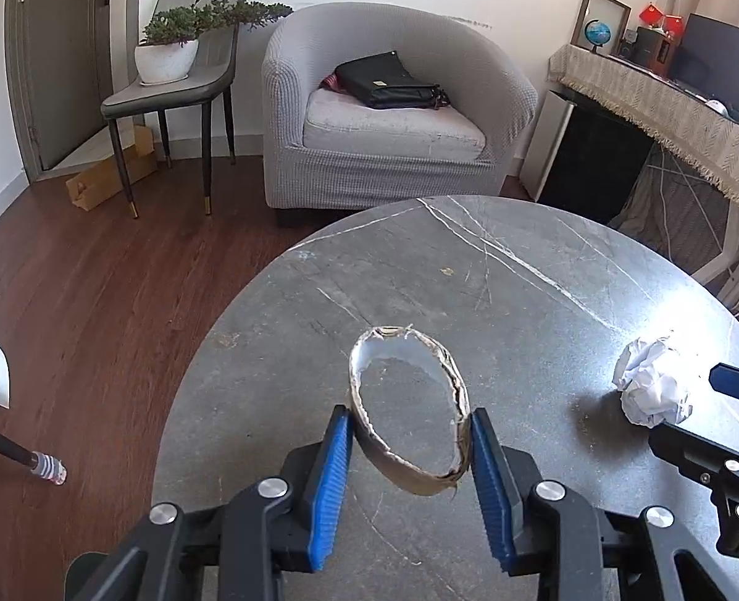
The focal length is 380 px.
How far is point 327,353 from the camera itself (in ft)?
0.604

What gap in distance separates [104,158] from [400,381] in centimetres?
206.7

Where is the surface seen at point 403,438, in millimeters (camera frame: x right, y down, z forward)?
(14, 59, 155)

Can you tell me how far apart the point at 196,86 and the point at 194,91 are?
20 millimetres

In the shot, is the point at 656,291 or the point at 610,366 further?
the point at 656,291

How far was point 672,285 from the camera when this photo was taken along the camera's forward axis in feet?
0.876

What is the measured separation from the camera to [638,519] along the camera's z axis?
5.8cm

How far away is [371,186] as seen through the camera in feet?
3.197

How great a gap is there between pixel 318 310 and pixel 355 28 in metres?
1.258

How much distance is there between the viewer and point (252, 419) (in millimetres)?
155

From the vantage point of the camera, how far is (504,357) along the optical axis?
19.2 cm

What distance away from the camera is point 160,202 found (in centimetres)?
120.8

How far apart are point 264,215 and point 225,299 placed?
14.97 inches

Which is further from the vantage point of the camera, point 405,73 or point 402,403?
point 405,73

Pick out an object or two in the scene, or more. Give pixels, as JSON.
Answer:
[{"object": "cardboard ring", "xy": [407, 406]}]

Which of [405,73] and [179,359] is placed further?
[405,73]

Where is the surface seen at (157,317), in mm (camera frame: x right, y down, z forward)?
(-530, 34, 841)

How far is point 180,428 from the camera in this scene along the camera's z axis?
0.146 metres
